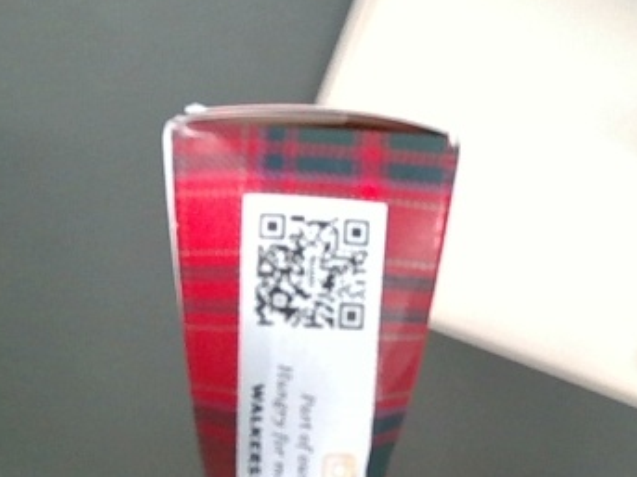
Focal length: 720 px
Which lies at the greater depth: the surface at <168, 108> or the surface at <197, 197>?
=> surface at <168, 108>
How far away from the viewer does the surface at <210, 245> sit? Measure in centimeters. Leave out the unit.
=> 9.6
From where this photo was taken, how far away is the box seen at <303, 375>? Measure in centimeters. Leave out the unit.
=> 9.5
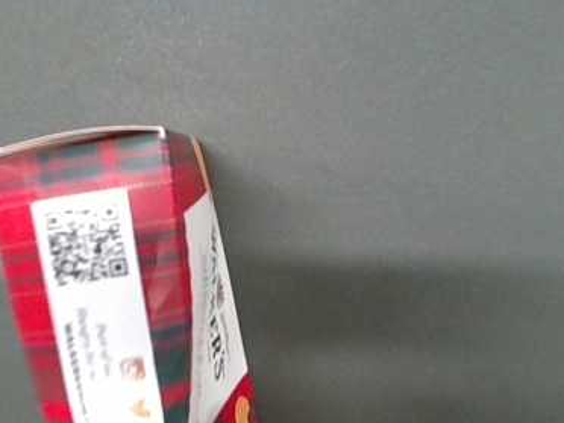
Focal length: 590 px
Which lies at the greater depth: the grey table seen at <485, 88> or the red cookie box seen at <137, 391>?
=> grey table
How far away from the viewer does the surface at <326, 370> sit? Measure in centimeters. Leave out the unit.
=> 22.4
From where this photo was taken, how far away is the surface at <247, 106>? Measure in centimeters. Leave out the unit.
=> 21.4
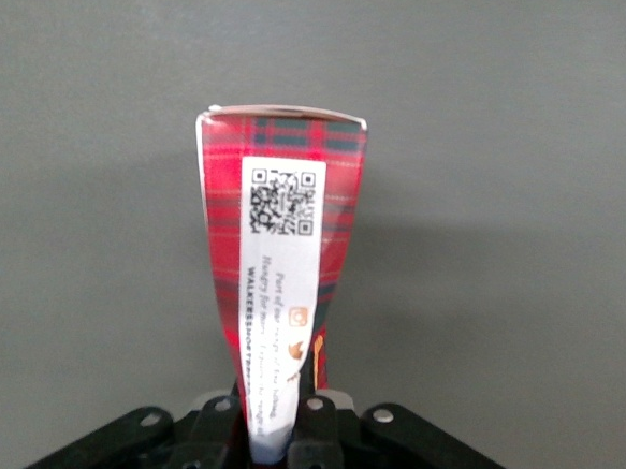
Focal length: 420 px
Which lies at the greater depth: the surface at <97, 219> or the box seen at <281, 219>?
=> surface at <97, 219>
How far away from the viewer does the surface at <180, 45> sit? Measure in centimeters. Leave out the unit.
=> 23.2
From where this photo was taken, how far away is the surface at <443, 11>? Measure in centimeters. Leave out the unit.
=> 23.7
